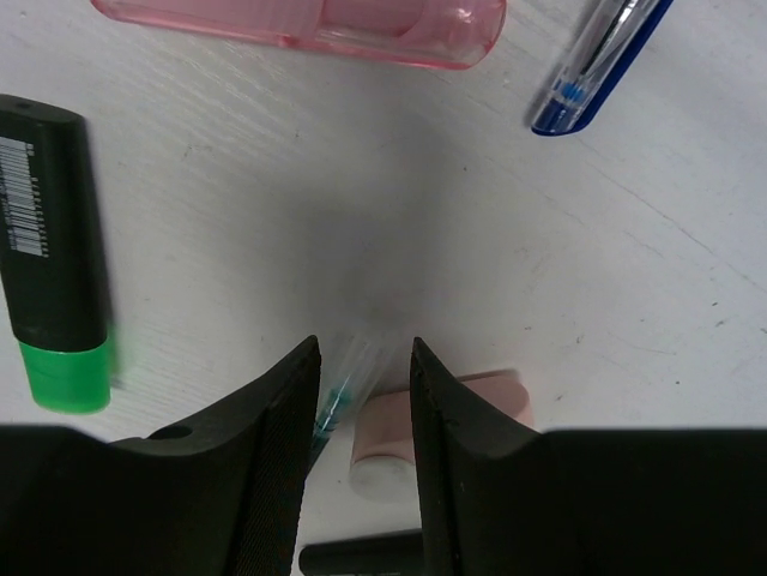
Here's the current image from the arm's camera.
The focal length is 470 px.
What's the left-right separation from the fingertips to the black-green highlighter at (52,255)?
A: left 0.085m
B: right 0.085m
Answer: A
Which direction, left or right, aligns the end effector with the blue pen at (616,21)?
A: left
B: right
Answer: B
Teleop check — nudging the hand 0.02m forward, would it still be short of the black-green highlighter at (52,255)?
A: No
B: Yes
Answer: A
Distance the end effector must still advance to draw level with the blue pen at (616,21)?
A: 0.028m
B: 0.011m
C: 0.018m
D: 0.007m
Answer: A
